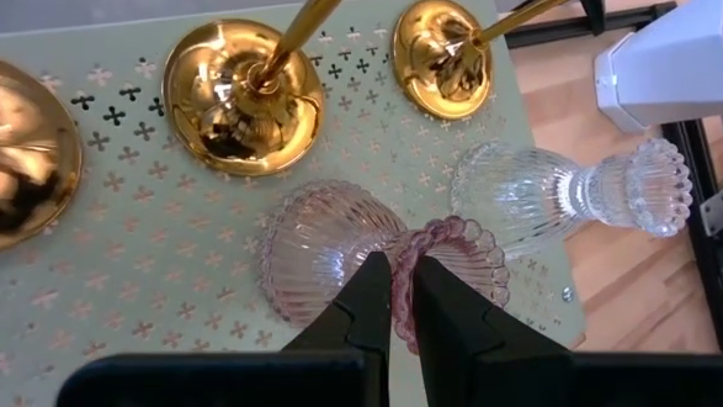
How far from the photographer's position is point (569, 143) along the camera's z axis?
0.488 metres

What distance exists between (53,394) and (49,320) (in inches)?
0.98

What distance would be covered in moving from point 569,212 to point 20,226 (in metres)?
0.211

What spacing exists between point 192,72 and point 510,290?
196 mm

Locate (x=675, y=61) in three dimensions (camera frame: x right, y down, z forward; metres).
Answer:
(0.347, -0.158, 0.433)

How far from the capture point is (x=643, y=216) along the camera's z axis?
0.145 meters

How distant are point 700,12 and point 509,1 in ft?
0.644

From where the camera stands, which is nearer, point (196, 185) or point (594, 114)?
point (196, 185)

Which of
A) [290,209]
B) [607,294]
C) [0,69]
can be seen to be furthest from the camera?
[607,294]

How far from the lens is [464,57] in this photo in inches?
7.97

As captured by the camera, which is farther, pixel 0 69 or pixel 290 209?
pixel 290 209

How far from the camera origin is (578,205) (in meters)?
0.171

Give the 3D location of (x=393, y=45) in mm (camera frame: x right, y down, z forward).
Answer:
(16, -80, 201)

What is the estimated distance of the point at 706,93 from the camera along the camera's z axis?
42.2cm

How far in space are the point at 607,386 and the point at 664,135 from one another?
2.307 ft

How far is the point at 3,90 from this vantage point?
0.409ft

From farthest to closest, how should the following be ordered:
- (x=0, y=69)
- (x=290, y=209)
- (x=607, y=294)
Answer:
1. (x=607, y=294)
2. (x=290, y=209)
3. (x=0, y=69)

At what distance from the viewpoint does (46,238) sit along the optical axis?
13.7 cm

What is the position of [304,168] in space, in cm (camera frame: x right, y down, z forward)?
(-2.6, -1.6, 18.0)

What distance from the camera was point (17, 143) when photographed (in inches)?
4.97

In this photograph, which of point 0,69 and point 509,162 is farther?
point 509,162

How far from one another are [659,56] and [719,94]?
0.241 feet

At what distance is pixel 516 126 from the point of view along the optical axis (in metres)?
0.241
